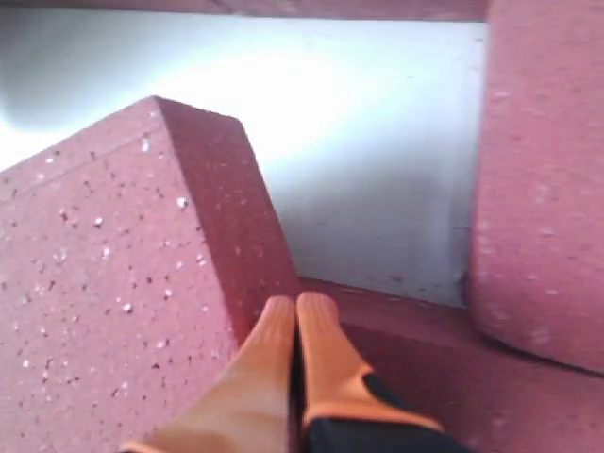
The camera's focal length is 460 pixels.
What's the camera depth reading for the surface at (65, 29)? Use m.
around 0.254 m
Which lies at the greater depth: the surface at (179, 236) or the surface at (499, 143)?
the surface at (499, 143)
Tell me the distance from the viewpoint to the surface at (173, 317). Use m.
around 0.117 m
